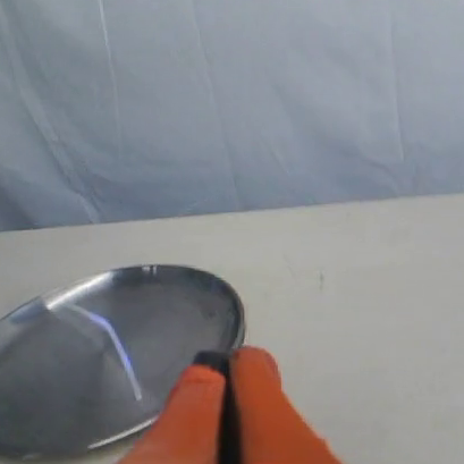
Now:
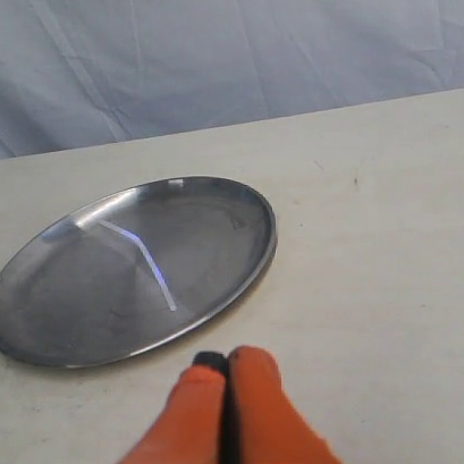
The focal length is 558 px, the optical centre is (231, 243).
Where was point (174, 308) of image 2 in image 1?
[140, 397]
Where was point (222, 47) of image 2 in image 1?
[200, 143]
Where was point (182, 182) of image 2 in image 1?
[154, 269]
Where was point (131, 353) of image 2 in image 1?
[92, 445]
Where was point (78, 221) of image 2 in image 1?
[48, 304]
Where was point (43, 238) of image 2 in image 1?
[11, 320]
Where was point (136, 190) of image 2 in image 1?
[109, 274]
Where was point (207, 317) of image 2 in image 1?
hidden
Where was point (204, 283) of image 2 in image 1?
[172, 372]
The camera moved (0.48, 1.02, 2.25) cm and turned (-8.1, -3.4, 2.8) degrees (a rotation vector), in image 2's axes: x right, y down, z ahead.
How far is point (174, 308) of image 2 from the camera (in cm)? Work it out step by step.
In image 1: (140, 397)
Lens distortion: small
Corrected for the turn = (140, 397) rotated by (8.1, 3.4, -2.8) degrees = (181, 317)
Shift in y = 317 - 308 = 9 px, too small to triangulate
Depth by eye ≈ 43.0 cm
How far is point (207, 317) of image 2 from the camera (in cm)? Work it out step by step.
In image 1: hidden, so can't triangulate
Depth by eye ≈ 39.7 cm
